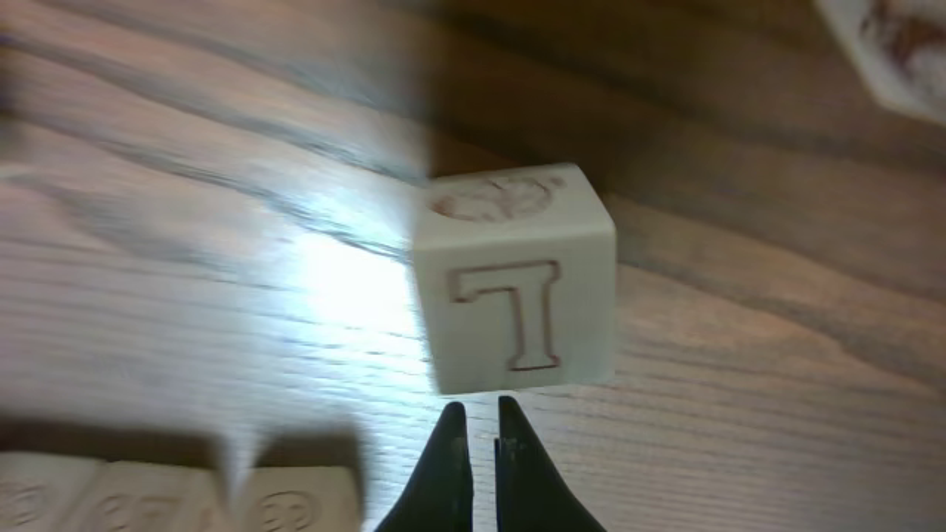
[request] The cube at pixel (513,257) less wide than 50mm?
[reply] yes
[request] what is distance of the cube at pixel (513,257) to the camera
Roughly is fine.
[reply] 7cm
